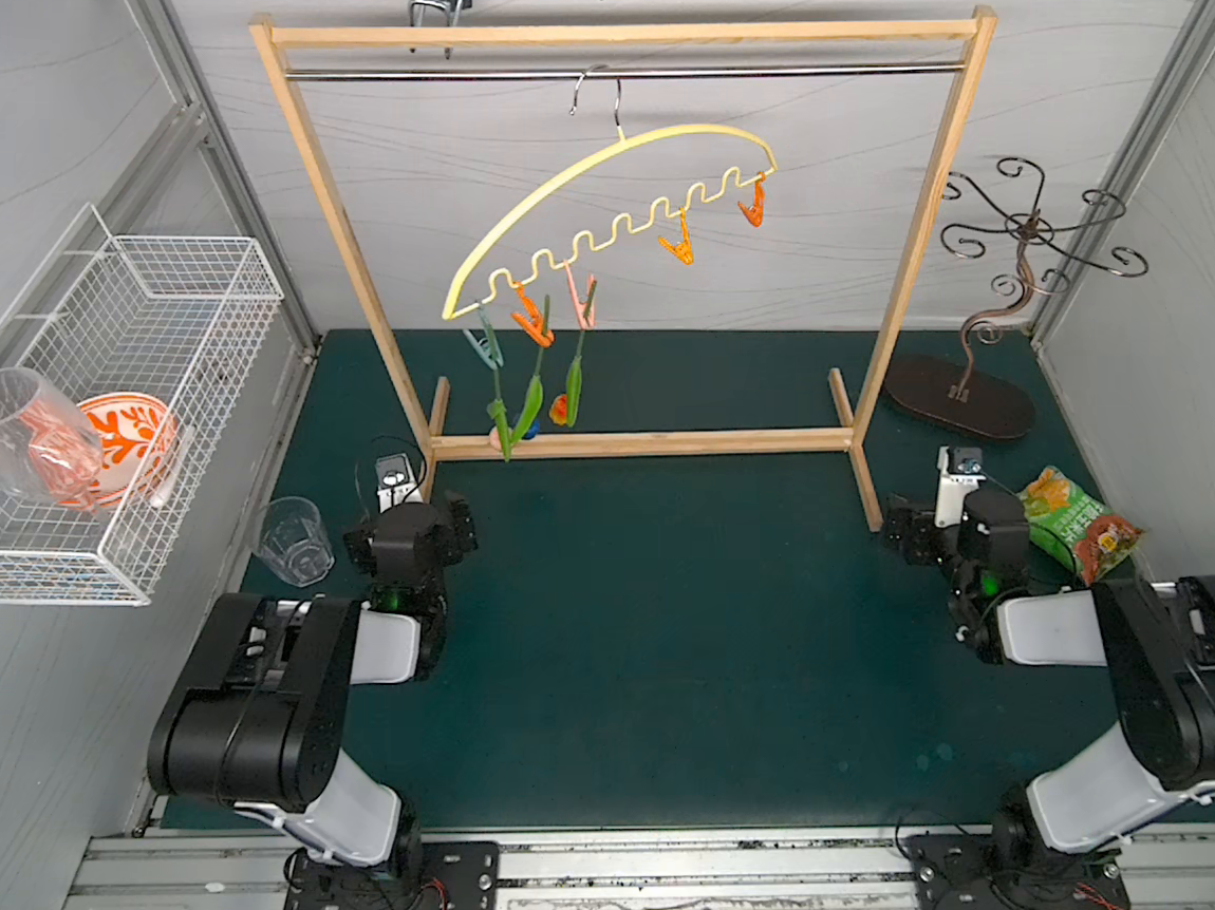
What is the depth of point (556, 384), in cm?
117.5
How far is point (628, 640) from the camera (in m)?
0.908
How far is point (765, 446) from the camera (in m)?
1.076
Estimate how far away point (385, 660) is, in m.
0.636
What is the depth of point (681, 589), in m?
0.955
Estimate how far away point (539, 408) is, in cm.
93.8
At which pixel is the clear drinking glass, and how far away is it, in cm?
(294, 543), 97.1 cm
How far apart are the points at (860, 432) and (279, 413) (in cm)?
87.7
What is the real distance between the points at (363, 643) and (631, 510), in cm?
48.0
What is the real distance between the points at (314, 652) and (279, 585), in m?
0.531
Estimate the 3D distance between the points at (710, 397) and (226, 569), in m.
0.711
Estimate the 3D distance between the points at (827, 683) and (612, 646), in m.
0.248
